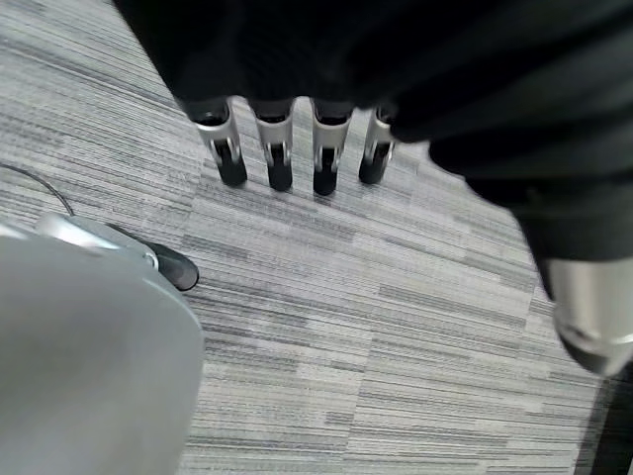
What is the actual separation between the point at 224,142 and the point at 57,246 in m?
0.104

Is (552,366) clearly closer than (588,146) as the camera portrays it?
No

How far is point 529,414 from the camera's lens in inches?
33.08

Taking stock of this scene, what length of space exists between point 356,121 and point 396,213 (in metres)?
0.208

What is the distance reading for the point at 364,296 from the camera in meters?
0.666

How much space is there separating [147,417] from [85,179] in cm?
49.5

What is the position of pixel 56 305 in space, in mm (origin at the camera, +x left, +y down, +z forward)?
(121, 23, 141)

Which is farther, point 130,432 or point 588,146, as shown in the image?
point 130,432

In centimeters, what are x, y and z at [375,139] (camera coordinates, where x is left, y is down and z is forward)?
(-2.2, -5.0, 13.4)

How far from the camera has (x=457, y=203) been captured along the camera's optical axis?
720mm

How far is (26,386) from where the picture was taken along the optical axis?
12.5 centimetres

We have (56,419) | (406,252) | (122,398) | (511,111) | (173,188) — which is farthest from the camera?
(406,252)

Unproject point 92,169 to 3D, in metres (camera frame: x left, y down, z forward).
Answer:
(0.384, -0.142, 0.516)

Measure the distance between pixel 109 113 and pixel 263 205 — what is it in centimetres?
29.0

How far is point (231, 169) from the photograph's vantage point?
0.513 ft

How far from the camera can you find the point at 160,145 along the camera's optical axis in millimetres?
540

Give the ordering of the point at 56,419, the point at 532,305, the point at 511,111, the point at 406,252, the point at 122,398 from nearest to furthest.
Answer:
1. the point at 511,111
2. the point at 56,419
3. the point at 122,398
4. the point at 406,252
5. the point at 532,305

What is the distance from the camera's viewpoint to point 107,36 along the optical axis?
50.8cm

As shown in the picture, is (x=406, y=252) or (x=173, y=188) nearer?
(x=173, y=188)

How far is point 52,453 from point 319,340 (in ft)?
1.750

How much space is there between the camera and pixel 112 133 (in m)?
0.520

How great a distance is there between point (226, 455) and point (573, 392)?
94.9 centimetres

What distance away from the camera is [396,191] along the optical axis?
671mm
